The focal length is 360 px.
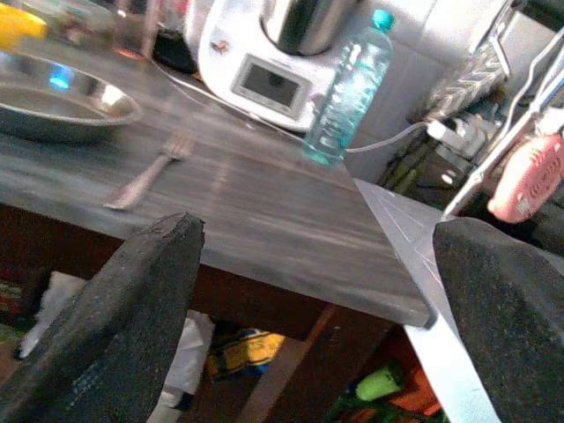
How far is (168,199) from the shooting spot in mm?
282

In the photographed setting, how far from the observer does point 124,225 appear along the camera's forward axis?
0.810ft

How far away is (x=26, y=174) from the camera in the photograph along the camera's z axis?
0.24m

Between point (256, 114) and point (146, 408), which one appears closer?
point (146, 408)

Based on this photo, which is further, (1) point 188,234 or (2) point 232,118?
(2) point 232,118

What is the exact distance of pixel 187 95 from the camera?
602 mm

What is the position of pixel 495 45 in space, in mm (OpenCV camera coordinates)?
(437, -326, 717)

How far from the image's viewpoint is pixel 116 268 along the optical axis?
6.9 centimetres

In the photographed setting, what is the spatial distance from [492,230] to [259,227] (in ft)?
0.74

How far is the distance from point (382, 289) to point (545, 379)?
23.7cm

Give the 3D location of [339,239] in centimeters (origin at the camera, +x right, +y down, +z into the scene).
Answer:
(5.7, 3.2, 34.6)

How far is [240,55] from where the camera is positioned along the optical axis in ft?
2.04

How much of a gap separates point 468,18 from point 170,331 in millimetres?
1009

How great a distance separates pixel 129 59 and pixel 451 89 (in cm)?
64.3

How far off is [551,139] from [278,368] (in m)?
0.51

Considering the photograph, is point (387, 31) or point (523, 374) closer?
point (523, 374)

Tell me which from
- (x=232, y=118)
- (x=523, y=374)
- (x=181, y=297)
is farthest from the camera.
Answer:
(x=232, y=118)

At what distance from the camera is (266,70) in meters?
0.63

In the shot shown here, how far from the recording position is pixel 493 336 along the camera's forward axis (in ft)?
0.25

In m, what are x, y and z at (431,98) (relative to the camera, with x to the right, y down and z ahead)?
(0.330, -0.236, 0.774)

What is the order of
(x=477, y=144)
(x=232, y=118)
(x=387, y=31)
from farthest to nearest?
(x=477, y=144)
(x=232, y=118)
(x=387, y=31)

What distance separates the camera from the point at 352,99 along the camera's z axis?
534 mm

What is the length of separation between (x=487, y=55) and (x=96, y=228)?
0.79 meters
